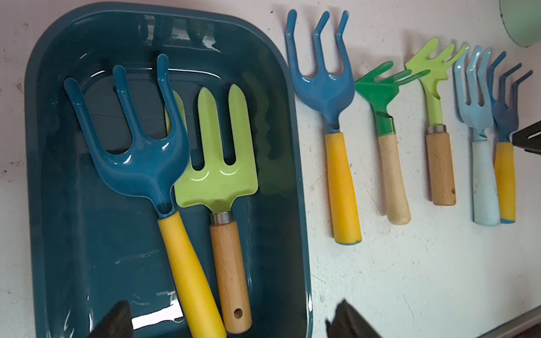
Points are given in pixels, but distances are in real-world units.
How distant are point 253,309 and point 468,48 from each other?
42.9cm

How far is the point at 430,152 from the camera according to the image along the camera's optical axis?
15.02 inches

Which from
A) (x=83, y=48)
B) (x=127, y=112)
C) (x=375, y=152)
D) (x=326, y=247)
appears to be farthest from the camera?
(x=375, y=152)

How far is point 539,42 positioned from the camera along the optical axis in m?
0.50

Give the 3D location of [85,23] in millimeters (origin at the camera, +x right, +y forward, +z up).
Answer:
(-107, 153, 79)

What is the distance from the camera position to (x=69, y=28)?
5.83 inches

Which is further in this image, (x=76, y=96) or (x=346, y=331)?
(x=76, y=96)

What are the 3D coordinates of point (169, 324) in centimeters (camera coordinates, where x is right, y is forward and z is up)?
(-8.0, 22.8, -11.3)

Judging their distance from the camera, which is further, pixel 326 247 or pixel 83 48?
pixel 326 247

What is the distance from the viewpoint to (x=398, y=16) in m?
0.37

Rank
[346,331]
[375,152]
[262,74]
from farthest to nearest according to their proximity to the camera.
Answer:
[375,152], [262,74], [346,331]

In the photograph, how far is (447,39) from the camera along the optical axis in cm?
42.0

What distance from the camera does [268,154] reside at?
0.807 ft

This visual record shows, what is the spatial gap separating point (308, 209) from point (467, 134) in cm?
27.2

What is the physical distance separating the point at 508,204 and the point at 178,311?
43.7cm

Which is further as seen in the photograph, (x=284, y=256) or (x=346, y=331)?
(x=284, y=256)

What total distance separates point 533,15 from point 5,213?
0.66 metres

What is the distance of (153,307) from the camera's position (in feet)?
0.73

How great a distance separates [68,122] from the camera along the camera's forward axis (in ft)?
0.62

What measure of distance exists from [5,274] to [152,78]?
164 millimetres

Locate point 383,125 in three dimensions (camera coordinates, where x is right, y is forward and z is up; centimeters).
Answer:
(11.8, 33.8, 4.5)

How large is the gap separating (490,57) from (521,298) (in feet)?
1.06

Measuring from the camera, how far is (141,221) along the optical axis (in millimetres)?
219
